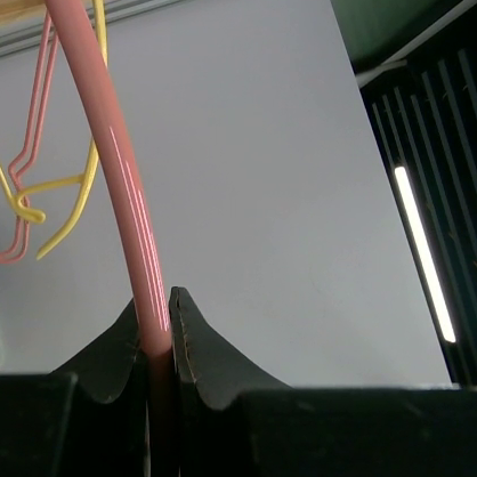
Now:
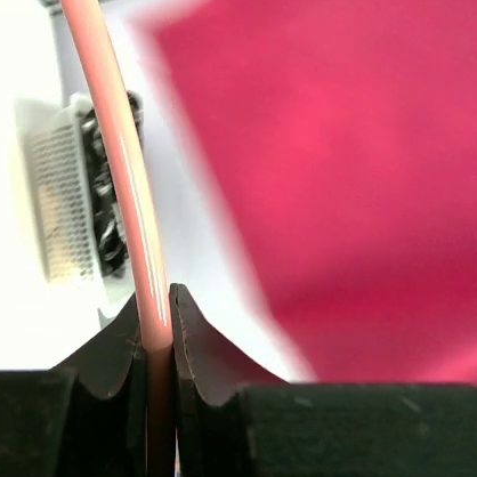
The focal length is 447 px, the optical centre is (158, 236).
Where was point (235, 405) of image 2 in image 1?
on the gripper
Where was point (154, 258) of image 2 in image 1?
moved
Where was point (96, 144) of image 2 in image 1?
out of view
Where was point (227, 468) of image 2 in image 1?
on the gripper
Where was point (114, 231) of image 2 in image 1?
out of view
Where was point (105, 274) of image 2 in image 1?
out of view
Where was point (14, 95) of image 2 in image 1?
out of view
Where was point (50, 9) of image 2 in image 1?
out of view
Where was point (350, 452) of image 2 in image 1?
on the gripper
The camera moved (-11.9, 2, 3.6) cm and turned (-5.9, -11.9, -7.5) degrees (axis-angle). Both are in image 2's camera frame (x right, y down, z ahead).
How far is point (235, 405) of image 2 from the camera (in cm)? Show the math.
In image 1: it moves with the camera, so can't triangulate
Estimated depth ≈ 3.3 cm
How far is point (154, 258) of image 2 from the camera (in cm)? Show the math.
In image 1: it moved, so can't triangulate
Estimated depth ≈ 9.3 cm
